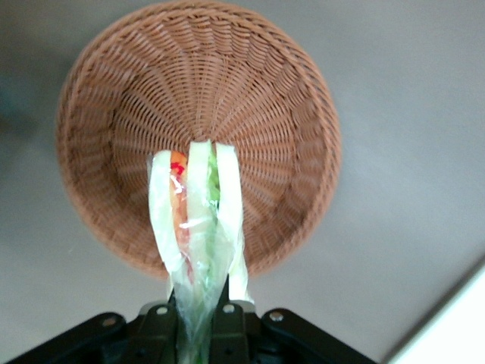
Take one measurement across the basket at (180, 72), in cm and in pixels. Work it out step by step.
Real span: about 28.7 cm
Edge pixels: (57, 142), (338, 134)
Span in the image = sqrt((338 - 57)^2 + (142 - 134)^2) = 281 px
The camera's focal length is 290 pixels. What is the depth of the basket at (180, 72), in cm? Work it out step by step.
Depth = focal length * real span / span in the image = 290 * 28.7 / 281 = 29.6 cm
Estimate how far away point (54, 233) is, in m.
0.388
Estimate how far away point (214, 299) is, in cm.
12.4
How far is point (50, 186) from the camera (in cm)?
37.1
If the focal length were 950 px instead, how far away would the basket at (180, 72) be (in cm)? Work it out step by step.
Depth = focal length * real span / span in the image = 950 * 28.7 / 281 = 97.0 cm
